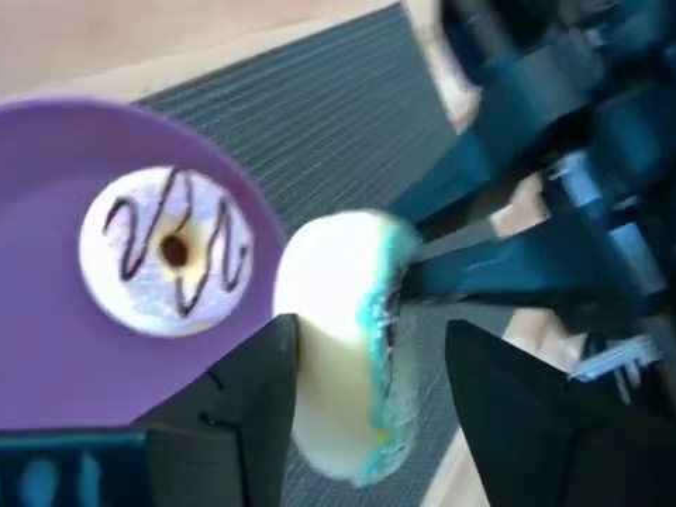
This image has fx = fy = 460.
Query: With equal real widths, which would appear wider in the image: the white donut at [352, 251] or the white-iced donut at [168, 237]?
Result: the white donut
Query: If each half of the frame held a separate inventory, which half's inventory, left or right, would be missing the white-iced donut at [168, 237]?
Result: right
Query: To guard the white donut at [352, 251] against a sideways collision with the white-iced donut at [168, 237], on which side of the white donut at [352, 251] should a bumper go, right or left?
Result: left
